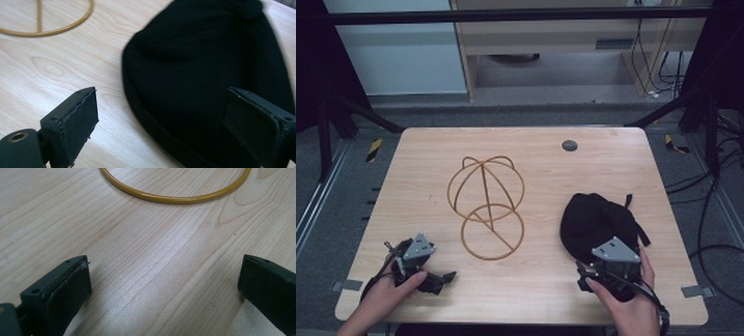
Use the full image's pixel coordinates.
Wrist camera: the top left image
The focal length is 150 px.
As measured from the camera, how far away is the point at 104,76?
0.19 meters

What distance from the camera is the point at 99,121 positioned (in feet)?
0.52

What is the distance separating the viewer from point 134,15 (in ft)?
0.85

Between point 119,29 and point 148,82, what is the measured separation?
0.13 meters

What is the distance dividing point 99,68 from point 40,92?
0.07 m

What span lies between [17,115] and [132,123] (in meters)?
0.11

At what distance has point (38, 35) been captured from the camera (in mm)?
198

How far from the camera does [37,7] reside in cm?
22.6

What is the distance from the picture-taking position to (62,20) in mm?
222

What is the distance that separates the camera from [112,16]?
0.814 feet

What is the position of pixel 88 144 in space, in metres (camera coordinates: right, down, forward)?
(-0.057, 0.058, 0.145)

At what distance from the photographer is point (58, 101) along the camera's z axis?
161 mm

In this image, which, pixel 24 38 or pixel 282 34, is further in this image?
pixel 282 34

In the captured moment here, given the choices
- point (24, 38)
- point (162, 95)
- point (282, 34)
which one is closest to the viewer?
point (162, 95)

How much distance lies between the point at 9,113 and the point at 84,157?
3.38 inches

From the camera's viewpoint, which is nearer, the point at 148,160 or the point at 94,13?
the point at 148,160

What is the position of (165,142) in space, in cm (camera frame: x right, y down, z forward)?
(1.7, 5.8, 15.1)
